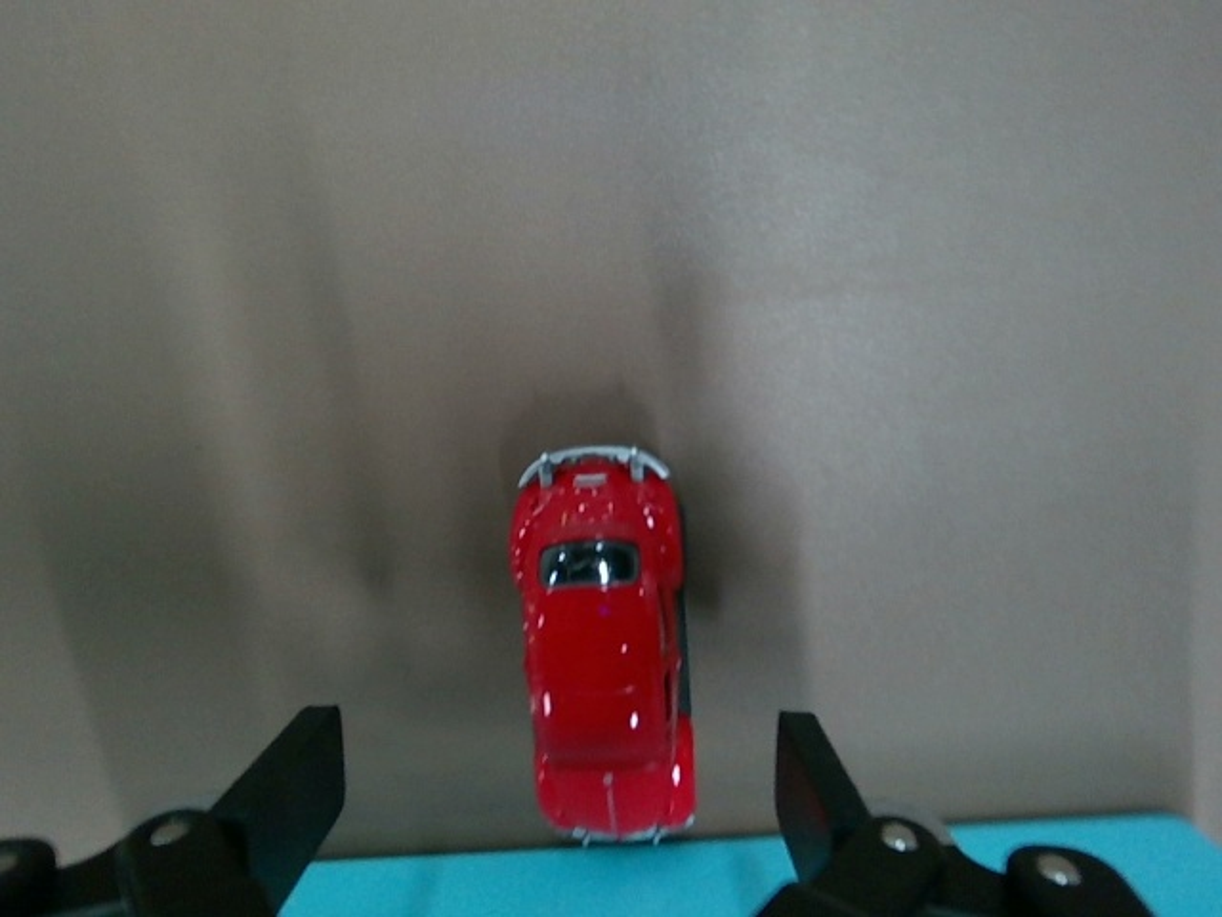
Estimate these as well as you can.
Test: the toy at (596, 535) width greater than 8.5 cm? Return a boolean.
False
Report the longest visible dimension of the toy at (596, 535). Answer in centimetres.
Approx. 10.0 cm
Report the depth value at the toy at (596, 535). Answer in centimetres.
Approx. 17.0 cm
